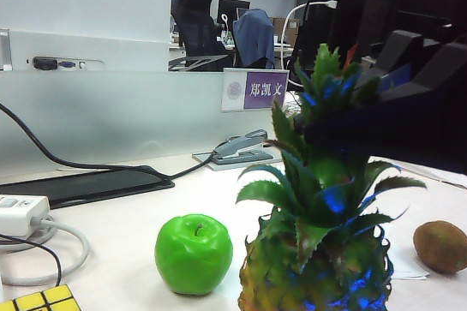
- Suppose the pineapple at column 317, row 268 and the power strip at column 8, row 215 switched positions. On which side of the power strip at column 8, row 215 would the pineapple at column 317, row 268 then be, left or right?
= left
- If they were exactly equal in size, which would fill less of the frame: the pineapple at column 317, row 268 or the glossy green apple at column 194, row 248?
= the glossy green apple
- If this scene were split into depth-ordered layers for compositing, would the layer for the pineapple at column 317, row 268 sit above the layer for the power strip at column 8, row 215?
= yes
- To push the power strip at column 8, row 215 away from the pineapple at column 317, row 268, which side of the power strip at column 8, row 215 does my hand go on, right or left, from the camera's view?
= right
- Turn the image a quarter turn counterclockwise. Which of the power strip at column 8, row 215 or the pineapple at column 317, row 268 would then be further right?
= the pineapple
